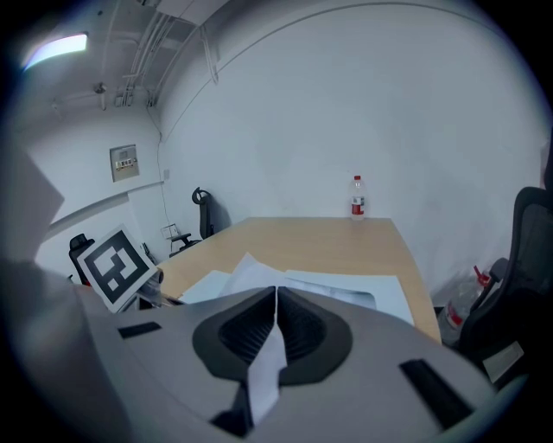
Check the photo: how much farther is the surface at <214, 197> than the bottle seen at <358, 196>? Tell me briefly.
By about 660 mm.
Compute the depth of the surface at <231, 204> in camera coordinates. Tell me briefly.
Its depth is about 1157 mm.
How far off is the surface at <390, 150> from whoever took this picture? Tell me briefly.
It's roughly 469 mm from the lens.
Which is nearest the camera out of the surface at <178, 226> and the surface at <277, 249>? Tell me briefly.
The surface at <277, 249> is closer to the camera.
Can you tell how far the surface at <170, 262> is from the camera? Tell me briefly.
The surface at <170, 262> sits about 537 mm away.
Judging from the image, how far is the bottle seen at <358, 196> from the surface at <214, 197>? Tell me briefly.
About 1248 mm apart.
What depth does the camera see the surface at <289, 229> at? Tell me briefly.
Maybe 691 mm.
